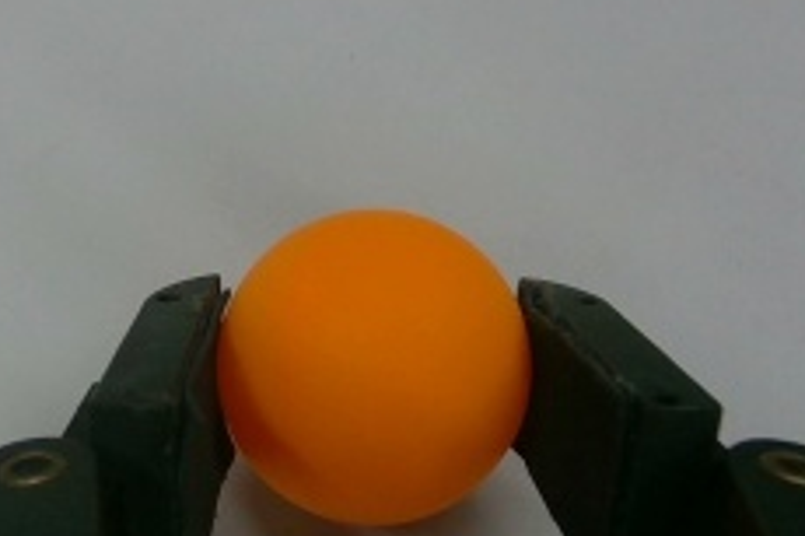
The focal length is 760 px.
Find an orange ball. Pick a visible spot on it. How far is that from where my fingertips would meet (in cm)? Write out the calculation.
Where the fingertips would meet: pixel (367, 337), depth ≈ 11.2 cm
Orange ball: pixel (372, 359), depth ≈ 7.5 cm
Ahead = object depth - fingertip depth = 7.5 - 11.2 = -3.7 cm
Right of the fingertips ≈ -0.2 cm
Down from the fingertips ≈ 0.0 cm
Straight-line distance = √(ahead² + right² + down²) = √((-3.7)² + (-0.2)² + 0.0²) = 3.7 cm
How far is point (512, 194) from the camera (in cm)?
14.9
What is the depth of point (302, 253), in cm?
8.1
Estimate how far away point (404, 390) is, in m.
0.074
